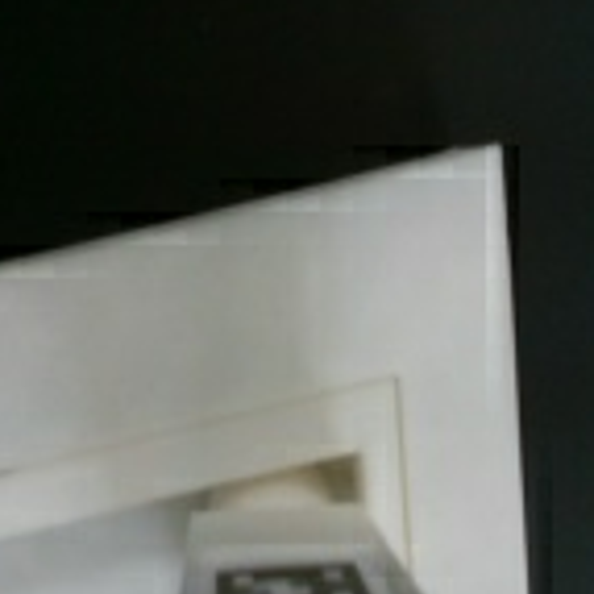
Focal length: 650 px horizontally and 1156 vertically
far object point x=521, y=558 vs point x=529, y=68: point x=529, y=68
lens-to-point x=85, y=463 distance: 115 mm
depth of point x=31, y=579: 142 mm
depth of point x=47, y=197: 138 mm
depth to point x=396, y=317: 116 mm
